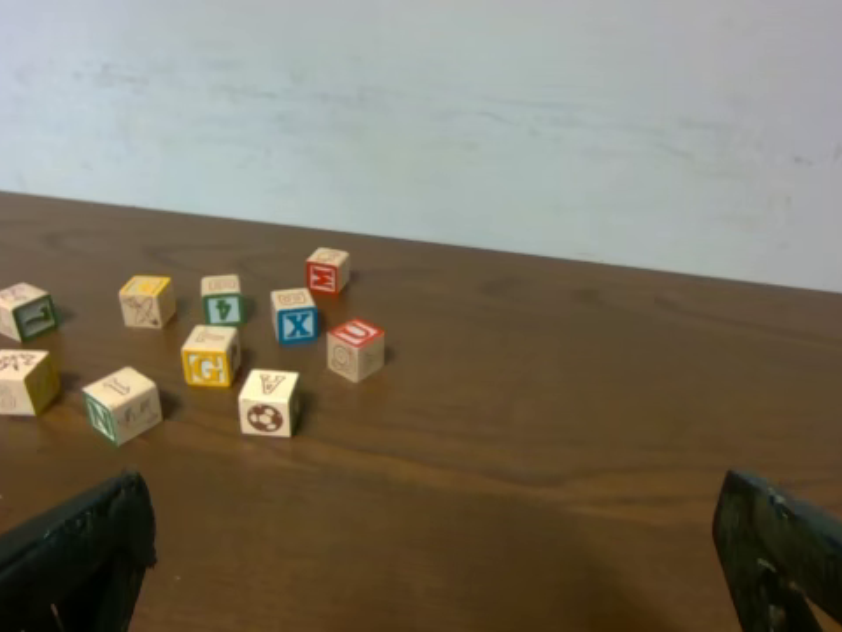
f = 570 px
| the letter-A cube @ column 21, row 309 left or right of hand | left |
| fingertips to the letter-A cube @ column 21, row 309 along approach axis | 29.5cm |
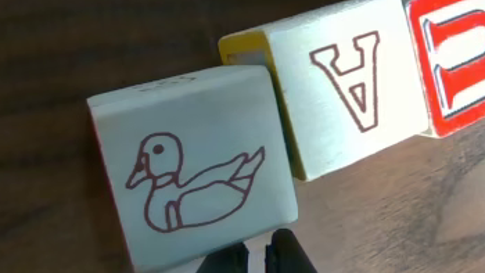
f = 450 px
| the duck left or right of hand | left |
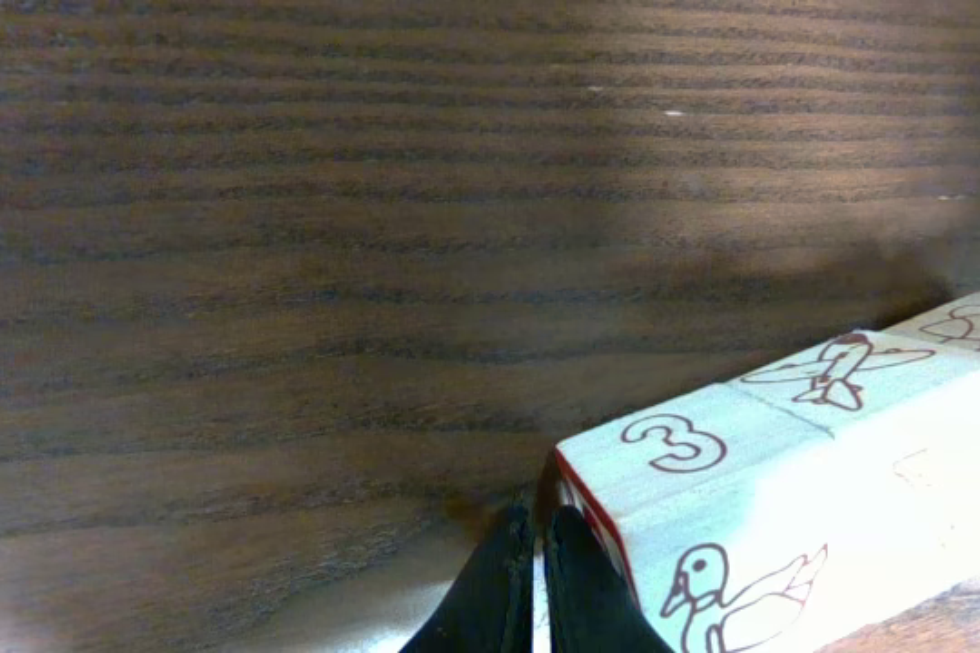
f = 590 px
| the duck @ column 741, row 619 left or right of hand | right |
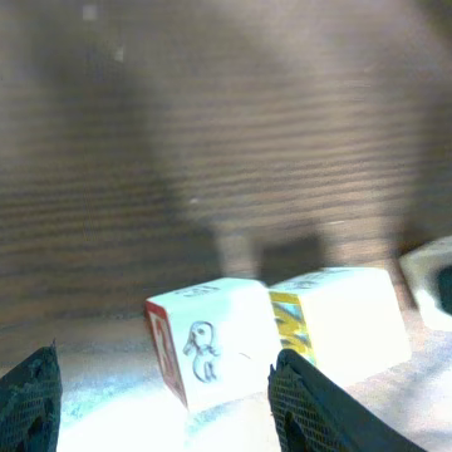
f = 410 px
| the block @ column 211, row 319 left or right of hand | right |
